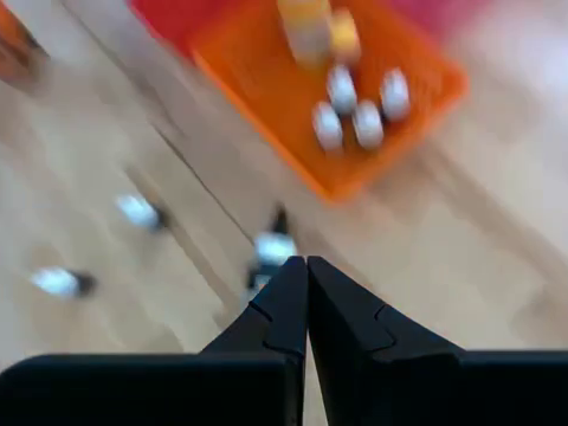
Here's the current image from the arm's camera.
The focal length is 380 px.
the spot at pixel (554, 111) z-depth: 26.7 cm.
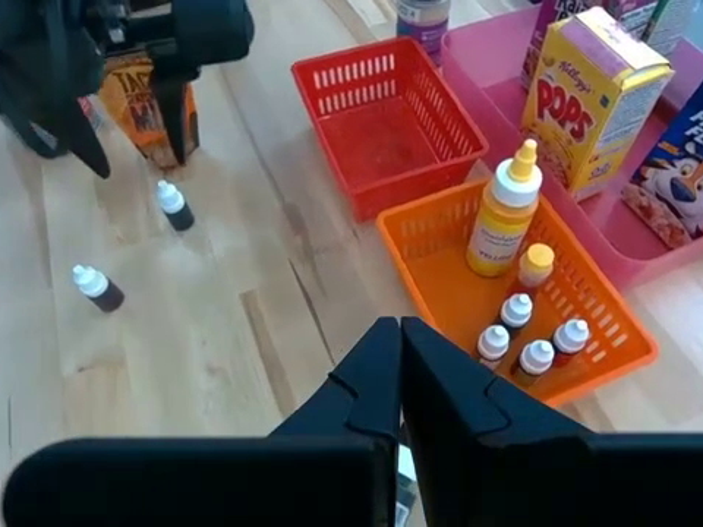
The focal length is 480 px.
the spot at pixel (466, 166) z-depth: 34.6 cm.
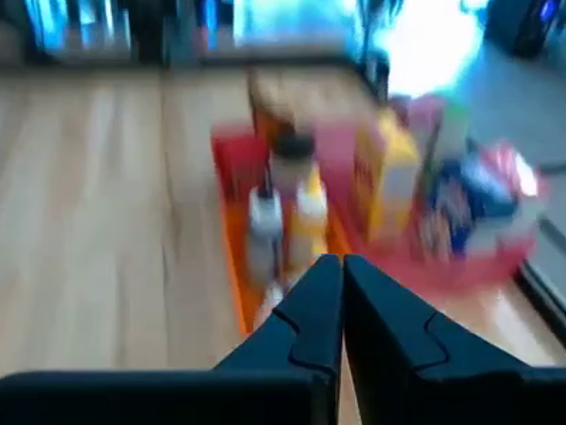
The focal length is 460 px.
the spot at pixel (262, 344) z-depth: 6.5 cm.
